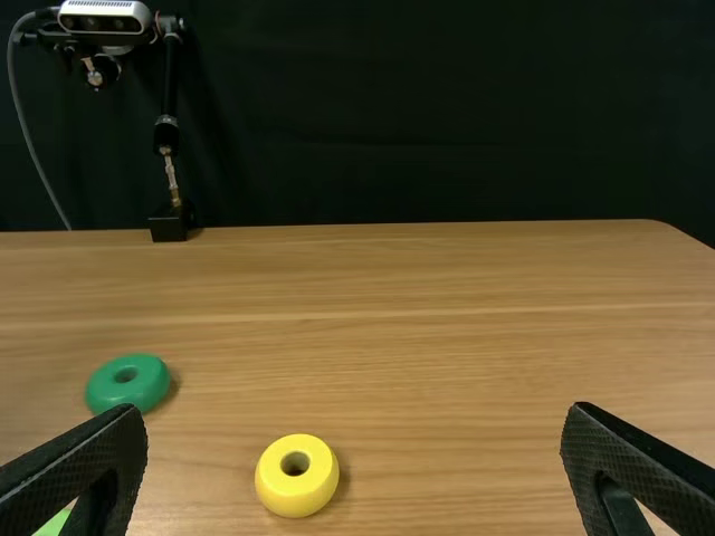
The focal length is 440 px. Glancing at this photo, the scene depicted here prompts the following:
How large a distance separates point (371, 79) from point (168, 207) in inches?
13.89

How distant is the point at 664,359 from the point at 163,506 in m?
0.396

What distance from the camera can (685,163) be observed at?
69.6 centimetres

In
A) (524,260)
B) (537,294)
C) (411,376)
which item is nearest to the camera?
(411,376)

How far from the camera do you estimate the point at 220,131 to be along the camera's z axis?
27.14 inches

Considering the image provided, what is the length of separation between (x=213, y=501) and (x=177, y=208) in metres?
0.444

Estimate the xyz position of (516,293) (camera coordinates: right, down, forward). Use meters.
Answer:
(0.176, 0.024, 0.459)

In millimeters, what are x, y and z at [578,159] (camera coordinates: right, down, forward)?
(369, -180, 697)

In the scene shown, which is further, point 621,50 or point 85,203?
point 85,203

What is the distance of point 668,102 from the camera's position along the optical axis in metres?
0.656

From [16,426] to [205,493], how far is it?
16.0 centimetres

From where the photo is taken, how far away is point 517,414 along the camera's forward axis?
0.312 m

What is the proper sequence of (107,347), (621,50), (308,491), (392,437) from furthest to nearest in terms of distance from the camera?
1. (621,50)
2. (107,347)
3. (392,437)
4. (308,491)

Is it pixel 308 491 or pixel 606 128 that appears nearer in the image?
pixel 308 491

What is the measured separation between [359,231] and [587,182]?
1.327 feet

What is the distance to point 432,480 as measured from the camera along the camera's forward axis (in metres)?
0.266

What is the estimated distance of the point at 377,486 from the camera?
10.36 inches

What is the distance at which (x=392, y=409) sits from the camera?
12.54 inches

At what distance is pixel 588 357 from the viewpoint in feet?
1.197

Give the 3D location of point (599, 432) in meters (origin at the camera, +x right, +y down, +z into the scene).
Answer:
(0.046, 0.030, 0.080)

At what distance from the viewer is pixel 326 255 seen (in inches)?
21.40

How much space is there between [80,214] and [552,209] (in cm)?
79.0

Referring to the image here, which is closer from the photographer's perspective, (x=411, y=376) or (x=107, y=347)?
(x=411, y=376)
